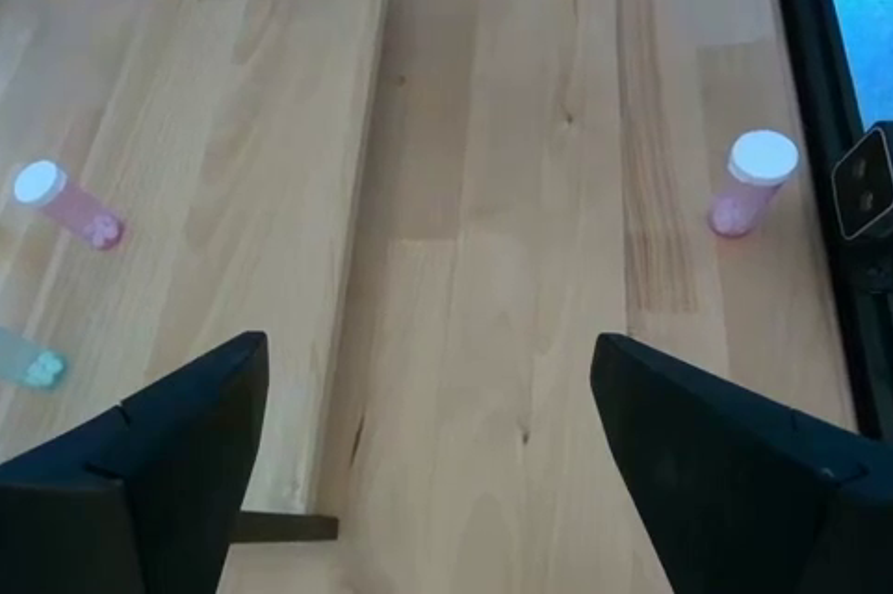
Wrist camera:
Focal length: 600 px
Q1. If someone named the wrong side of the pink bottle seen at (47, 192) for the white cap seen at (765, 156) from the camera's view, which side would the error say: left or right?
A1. Left.

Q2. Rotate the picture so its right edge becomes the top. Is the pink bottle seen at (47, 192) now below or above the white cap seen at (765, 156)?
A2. Below.

